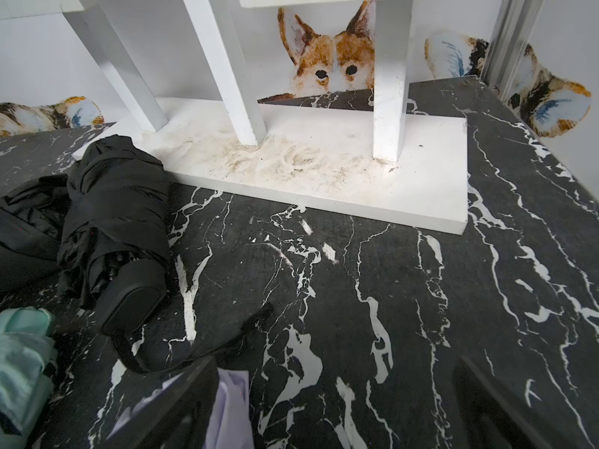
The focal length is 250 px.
Operator: left/right + up/down from the gripper axis to the white stand located at <210, 16>
Report lengths in millimeters. Leave out the unit. Use signs: + is right and up.
Robot: -108, +142
